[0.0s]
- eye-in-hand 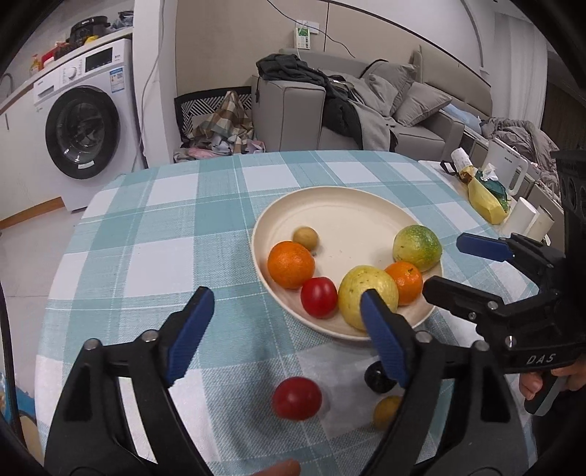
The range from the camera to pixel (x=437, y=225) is 286 millimeters.
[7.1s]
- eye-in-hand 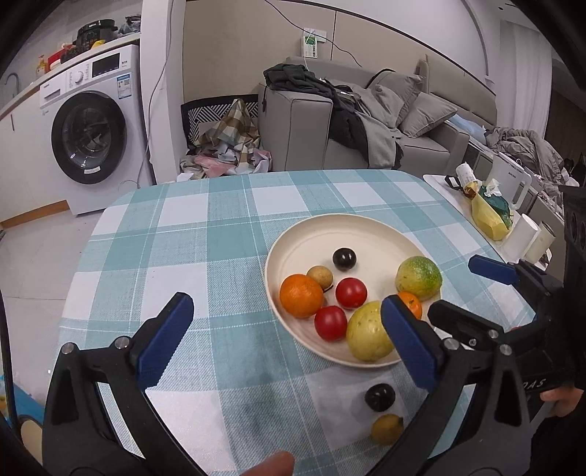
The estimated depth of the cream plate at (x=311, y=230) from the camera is 279 millimeters.
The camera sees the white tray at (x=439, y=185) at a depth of 687 millimeters.
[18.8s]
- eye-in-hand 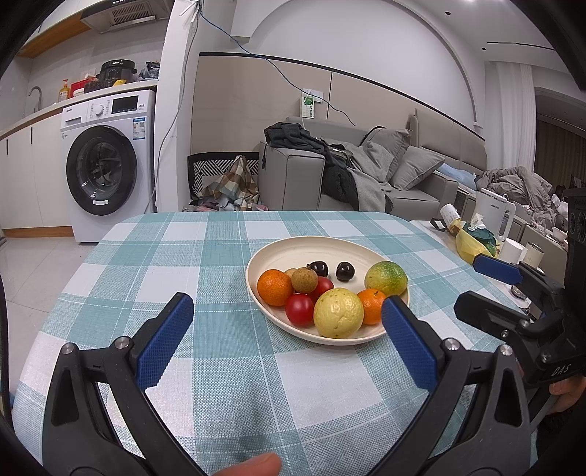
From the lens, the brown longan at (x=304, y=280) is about 215 millimeters away.
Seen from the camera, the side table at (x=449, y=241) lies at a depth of 669 millimeters.
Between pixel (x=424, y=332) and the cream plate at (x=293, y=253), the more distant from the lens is the cream plate at (x=293, y=253).
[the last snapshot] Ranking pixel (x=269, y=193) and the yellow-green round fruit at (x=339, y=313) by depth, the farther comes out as pixel (x=269, y=193).
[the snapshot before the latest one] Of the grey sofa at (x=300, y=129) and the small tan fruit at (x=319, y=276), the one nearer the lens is the small tan fruit.
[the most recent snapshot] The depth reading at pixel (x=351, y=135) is 1616 millimeters.
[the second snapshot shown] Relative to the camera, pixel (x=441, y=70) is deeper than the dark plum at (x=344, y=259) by 1082 millimeters.
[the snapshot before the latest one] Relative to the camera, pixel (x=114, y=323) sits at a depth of 168 millimeters.
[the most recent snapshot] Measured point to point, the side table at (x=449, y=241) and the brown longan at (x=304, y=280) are 736 millimeters apart.
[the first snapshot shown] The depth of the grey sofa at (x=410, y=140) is 1058 millimeters.
